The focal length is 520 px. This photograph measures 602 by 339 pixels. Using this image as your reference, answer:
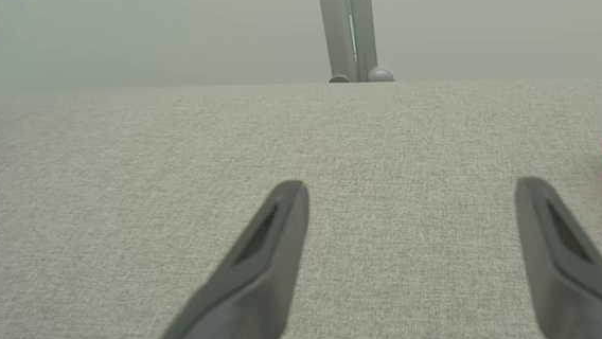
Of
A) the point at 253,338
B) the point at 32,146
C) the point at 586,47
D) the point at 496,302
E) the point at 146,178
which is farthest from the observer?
the point at 586,47

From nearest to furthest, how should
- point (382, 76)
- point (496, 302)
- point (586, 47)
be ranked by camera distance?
point (496, 302) < point (586, 47) < point (382, 76)

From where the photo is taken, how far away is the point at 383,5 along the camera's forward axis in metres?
0.695

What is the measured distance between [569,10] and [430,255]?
1.743 feet

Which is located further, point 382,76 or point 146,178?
point 382,76

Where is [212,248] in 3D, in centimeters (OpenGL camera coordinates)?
(-4.5, -4.1, -28.8)

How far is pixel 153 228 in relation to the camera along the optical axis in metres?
0.312

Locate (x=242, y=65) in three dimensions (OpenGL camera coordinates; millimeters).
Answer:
(-84, 155, -794)

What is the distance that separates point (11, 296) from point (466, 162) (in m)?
0.255

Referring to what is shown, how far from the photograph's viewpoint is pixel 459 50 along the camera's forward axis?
699mm

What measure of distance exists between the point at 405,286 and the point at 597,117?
0.203 meters

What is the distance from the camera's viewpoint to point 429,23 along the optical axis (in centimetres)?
69.0

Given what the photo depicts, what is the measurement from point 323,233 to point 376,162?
0.227ft

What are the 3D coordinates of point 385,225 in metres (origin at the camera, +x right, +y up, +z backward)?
(0.045, -0.030, -0.277)

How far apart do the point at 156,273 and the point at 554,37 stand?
0.599m

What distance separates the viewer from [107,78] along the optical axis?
866 mm

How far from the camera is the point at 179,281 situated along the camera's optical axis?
273 millimetres

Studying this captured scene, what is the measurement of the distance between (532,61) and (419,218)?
20.02 inches

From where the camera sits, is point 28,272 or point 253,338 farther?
point 28,272

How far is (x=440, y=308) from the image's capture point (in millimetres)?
230

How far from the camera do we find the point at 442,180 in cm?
30.0

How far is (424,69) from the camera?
2.398 ft

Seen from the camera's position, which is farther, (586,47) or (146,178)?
(586,47)
